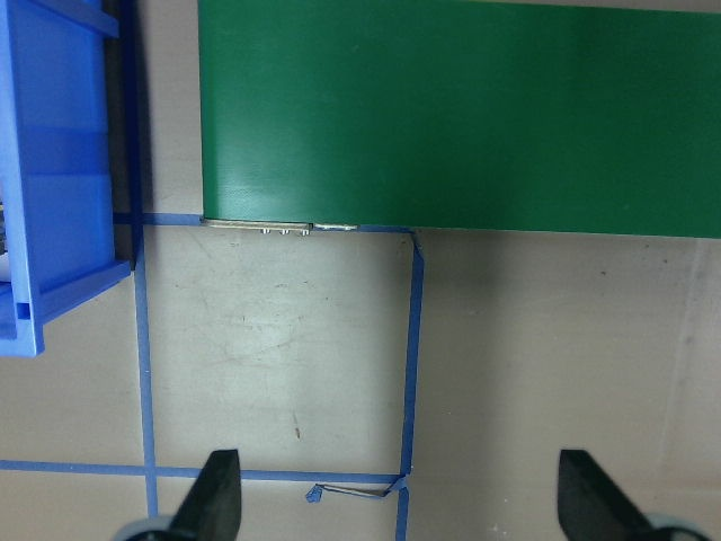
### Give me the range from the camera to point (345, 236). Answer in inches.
Estimated at 17.6 in.

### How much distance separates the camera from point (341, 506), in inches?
Roughly 19.8 in.

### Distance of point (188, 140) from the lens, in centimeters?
Looks like 43.0 cm.

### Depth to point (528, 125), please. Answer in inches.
Approximately 14.2 in.

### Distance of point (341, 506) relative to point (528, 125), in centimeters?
Approximately 38.0 cm.

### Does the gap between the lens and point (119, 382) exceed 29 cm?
Yes

